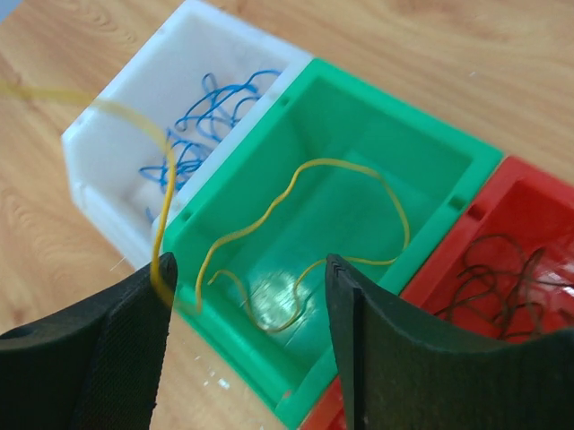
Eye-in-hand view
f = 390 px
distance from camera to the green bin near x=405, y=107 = 21.1 centimetres
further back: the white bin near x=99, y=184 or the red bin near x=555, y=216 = the white bin
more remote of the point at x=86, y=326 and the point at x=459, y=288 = the point at x=459, y=288
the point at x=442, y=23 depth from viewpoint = 31.4 centimetres
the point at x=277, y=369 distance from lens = 21.8 centimetres
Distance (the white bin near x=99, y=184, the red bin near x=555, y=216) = 30.2 centimetres
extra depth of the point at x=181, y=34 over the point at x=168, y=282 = 15.0 centimetres
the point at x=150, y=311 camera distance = 11.2 centimetres
